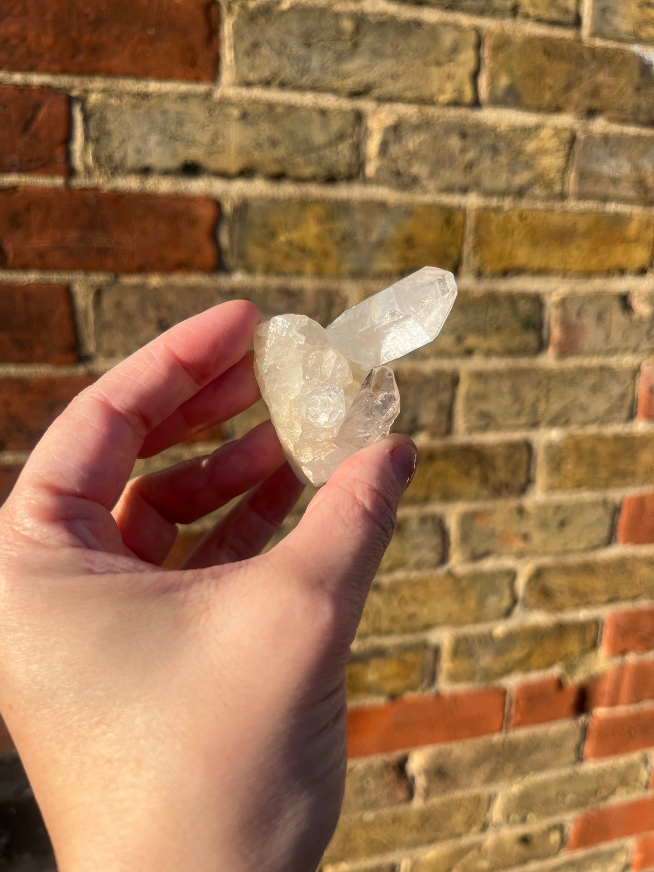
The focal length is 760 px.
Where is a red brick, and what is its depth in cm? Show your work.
Pixel: (424, 721)
Endpoints: (347, 737), (502, 707)
Span in pixels = sqrt((502 - 347)^2 + (737 - 707)^2) = 158 px
True span: about 15.5 cm
Distance from the camera = focal length * true span / span in pixels = 760 * 15.5 / 158 = 74.6 cm
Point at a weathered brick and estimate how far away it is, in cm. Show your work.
Pixel: (221, 136)
Endpoints: (87, 128), (359, 146)
Span in pixels = sqrt((359 - 87)^2 + (146 - 128)^2) = 273 px
True span: about 21.3 cm
Distance from the camera = focal length * true span / span in pixels = 760 * 21.3 / 273 = 59.3 cm
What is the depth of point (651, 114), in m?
0.671
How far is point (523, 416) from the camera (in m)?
0.694
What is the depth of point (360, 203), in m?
0.624
